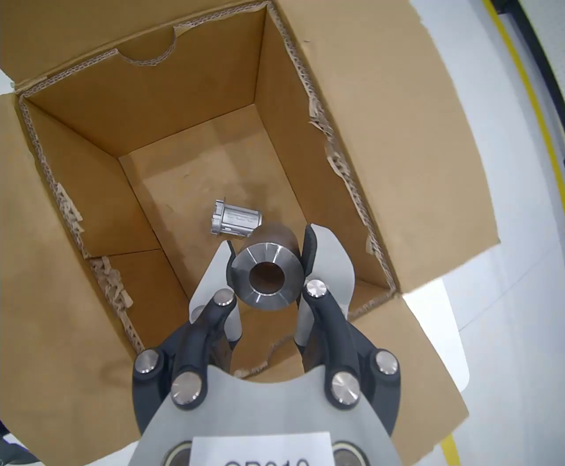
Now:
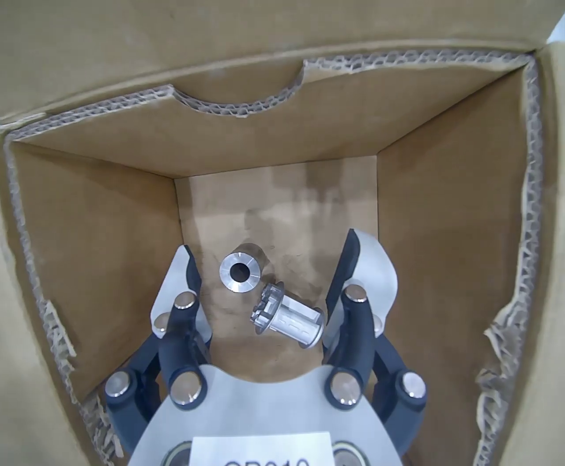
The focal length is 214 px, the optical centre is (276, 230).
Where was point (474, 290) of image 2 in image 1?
[301, 114]
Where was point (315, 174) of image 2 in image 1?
[221, 125]
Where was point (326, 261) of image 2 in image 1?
[249, 180]
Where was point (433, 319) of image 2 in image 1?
[304, 156]
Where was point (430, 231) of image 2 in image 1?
[282, 112]
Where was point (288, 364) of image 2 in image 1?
hidden
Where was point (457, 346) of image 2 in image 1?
[313, 152]
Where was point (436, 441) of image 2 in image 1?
[339, 221]
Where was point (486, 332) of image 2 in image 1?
[310, 125]
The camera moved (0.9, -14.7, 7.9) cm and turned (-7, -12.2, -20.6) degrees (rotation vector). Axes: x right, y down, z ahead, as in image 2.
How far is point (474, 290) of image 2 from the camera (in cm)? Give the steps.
Match in image 1: (301, 114)
Lens distortion: too large to triangulate
Estimated depth ≈ 10.3 cm
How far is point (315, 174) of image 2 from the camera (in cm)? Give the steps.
Match in image 1: (221, 125)
Lens distortion: small
With the camera's turn undone = (221, 125) rotated by (7, 12.2, 20.6) degrees = (312, 87)
Parallax in y = 87 - 174 = -87 px
Pixels from centre = 87 - 230 = -143 px
Depth = (focal length * move down - pixels from centre * move ahead) / parallax = (214 * (-14.7) - (-143) * 7.9) / (-87) = (-3145.8 - (-1129.7)) / (-87) = -2016.1 / (-87) = 23.2 cm
